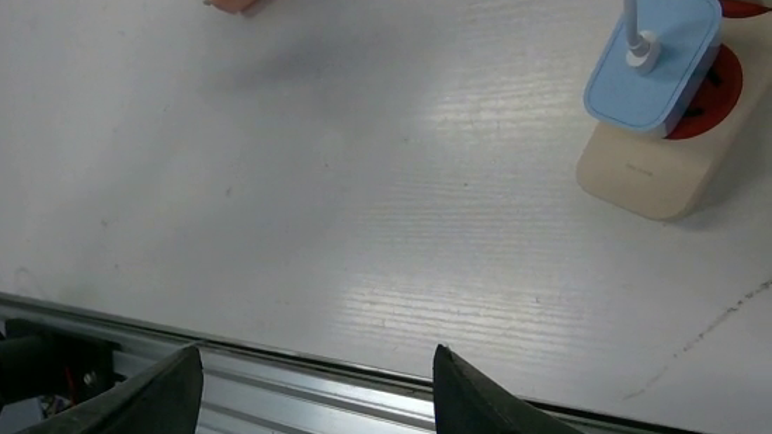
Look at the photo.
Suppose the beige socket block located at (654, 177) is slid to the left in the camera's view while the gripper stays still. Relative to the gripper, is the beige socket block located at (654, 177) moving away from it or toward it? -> Toward it
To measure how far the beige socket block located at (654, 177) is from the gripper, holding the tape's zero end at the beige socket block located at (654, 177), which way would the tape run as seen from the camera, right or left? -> Left
